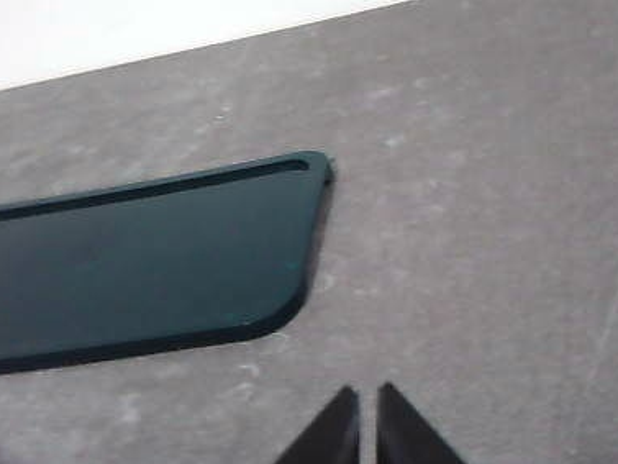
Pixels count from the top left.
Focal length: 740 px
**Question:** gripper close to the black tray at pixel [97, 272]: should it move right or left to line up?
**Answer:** Left

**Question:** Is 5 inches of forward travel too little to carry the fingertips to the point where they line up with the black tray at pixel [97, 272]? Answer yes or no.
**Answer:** Yes

